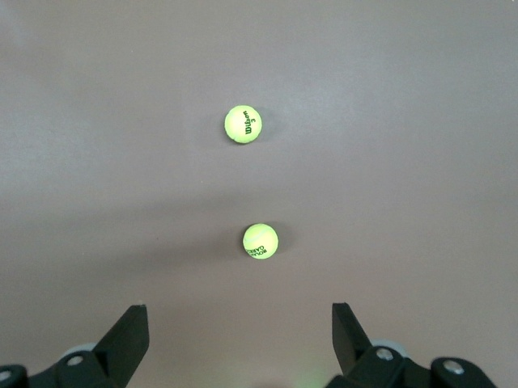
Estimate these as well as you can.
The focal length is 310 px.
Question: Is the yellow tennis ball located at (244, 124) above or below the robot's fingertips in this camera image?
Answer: above

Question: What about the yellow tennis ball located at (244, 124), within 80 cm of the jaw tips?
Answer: yes

